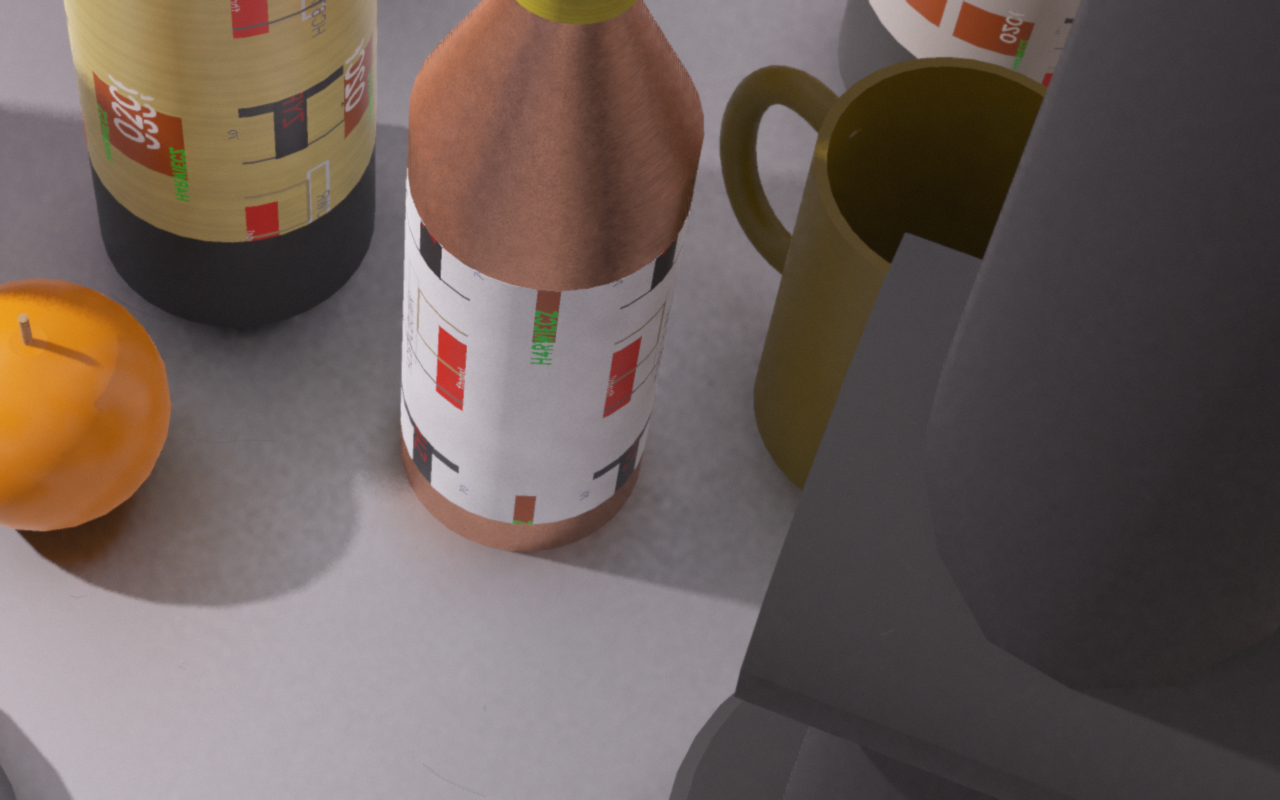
Which sits further from the lens, the spot at (401, 466) or the spot at (669, 183)? Format: JSON -> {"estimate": "spot at (401, 466)"}
How far back from the lens is the spot at (78, 160)? Answer in inches. Format: JSON -> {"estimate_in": 26.8}
Which has the larger depth value, the spot at (881, 593) or the spot at (805, 113)? Format: JSON -> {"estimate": "spot at (805, 113)"}
Give an estimate of the distance between the spot at (834, 376) and the spot at (78, 160). Answer in inches. Format: JSON -> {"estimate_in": 9.1}
Taking depth into account, what's the distance between the spot at (669, 183) and the spot at (881, 593)? Answer in inches. Format: JSON -> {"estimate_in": 5.8}
Is the spot at (834, 376) less than 10 inches from the camera? Format: JSON -> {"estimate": false}
Length of the straight line joining the spot at (805, 113) and the spot at (947, 149)? Answer in inches. Format: JSON -> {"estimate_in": 1.6}
